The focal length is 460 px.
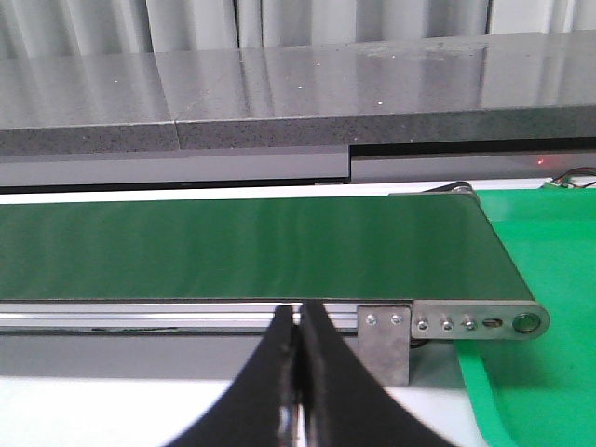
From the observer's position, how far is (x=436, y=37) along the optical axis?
1086mm

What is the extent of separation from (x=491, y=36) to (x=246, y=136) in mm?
720

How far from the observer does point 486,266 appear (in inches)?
12.37

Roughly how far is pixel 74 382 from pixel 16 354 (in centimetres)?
6.9

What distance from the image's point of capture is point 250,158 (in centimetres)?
60.3

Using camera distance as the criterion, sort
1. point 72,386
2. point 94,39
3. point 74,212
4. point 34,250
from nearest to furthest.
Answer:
point 72,386 < point 34,250 < point 74,212 < point 94,39

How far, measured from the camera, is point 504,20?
1050mm

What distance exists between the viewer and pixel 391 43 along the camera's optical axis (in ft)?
3.365

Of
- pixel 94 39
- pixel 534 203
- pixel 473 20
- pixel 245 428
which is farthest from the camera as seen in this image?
pixel 94 39

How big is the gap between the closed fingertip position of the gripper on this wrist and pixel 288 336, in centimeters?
2.4

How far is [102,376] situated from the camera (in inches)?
13.51

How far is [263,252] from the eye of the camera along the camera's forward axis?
0.349 m

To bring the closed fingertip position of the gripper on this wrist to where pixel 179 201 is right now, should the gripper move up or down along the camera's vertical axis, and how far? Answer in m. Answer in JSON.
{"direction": "up", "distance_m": 0.042}

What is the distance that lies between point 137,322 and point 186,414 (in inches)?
2.75

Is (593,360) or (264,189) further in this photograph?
(264,189)

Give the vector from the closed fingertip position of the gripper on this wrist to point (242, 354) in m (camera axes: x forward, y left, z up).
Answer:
(0.239, 0.043, -0.078)

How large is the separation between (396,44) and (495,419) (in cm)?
90.3

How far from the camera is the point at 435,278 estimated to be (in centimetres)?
30.6

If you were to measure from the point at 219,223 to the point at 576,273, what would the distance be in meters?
0.317

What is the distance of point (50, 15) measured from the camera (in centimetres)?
115.0

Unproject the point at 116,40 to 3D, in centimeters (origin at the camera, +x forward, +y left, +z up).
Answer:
(115.8, 44.6, 43.1)

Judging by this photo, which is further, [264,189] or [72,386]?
[264,189]

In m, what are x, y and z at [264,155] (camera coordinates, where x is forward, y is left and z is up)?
(0.599, 0.039, 0.075)

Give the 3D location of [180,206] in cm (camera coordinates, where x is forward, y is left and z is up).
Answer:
(42.6, 10.7, 0.6)

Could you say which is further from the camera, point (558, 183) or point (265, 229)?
point (558, 183)

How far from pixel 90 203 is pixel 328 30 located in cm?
83.7

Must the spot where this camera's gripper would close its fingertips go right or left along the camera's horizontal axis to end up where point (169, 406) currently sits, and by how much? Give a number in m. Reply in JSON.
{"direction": "left", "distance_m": 0.089}
